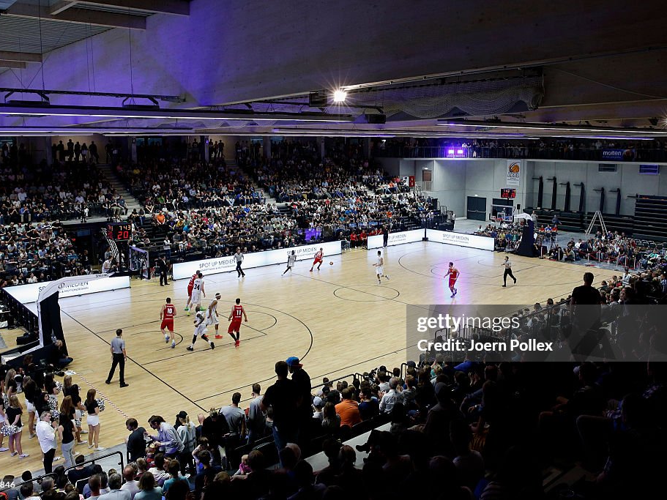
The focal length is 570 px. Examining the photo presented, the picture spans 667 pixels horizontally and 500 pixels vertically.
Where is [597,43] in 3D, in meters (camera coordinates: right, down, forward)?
(2.11, -1.65, 4.59)

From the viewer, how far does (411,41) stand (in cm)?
556

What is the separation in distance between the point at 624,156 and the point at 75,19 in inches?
1508

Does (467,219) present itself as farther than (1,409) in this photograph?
Yes

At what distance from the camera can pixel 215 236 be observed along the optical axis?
3059cm

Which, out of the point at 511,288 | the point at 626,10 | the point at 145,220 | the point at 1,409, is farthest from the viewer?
the point at 145,220

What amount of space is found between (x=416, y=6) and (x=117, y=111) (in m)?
5.69

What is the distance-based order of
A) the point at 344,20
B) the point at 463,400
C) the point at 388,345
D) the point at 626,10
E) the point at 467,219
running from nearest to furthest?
the point at 626,10, the point at 344,20, the point at 463,400, the point at 388,345, the point at 467,219

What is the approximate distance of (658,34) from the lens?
434 centimetres

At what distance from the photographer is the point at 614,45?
454 cm

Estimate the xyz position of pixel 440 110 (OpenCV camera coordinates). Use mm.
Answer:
(1818, -2366, 9736)

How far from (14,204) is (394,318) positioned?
65.9 feet

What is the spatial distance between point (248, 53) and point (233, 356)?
1135cm

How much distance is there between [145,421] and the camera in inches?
493

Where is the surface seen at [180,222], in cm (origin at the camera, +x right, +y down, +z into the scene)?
(-823, -146, 3076)

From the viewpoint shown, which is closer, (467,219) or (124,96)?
(124,96)

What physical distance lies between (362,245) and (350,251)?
2.01 meters

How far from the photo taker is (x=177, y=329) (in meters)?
19.4

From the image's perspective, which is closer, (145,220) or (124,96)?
(124,96)

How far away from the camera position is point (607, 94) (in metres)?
9.39

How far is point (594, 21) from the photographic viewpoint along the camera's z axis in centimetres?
456

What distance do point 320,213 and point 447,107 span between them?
27.1 meters

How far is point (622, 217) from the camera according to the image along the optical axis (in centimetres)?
4105
